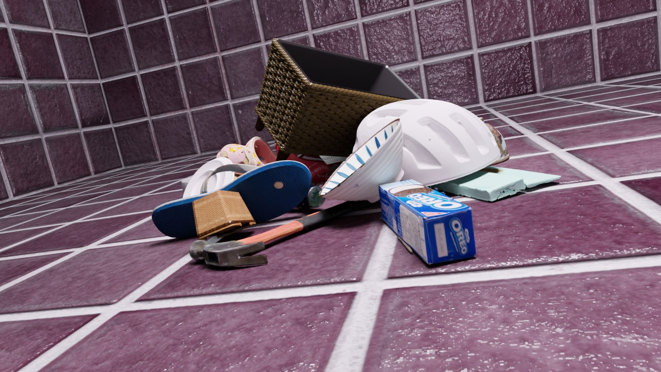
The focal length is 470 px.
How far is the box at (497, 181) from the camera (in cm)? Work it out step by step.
Edges: (434, 187), (560, 176)
Real size ≈ 21.3 cm
Size in pixels = √((560 - 434)² + (187 - 176)²) = 126 px
Distance from the camera = focal length × real size / size in pixels = 470 × 21.3 / 126 = 79.5 cm
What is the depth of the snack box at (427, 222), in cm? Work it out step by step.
Edges: (382, 218), (472, 218)
Real size ≈ 11.6 cm
Size in pixels = 472 - 382 = 90 px
Distance from the camera = focal length × real size / size in pixels = 470 × 11.6 / 90 = 60.6 cm
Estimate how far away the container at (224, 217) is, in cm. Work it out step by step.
Edges: (195, 229), (251, 213)
Real size ≈ 9.2 cm
Size in pixels = √((251 - 195)² + (229 - 213)²) = 58 px
Distance from the camera = focal length × real size / size in pixels = 470 × 9.2 / 58 = 74.6 cm
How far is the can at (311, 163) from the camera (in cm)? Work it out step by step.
Edges: (290, 154), (322, 184)
Real size ≈ 10.2 cm
Size in pixels = √((322 - 290)² + (184 - 154)²) = 44 px
Distance from the camera = focal length × real size / size in pixels = 470 × 10.2 / 44 = 109.0 cm
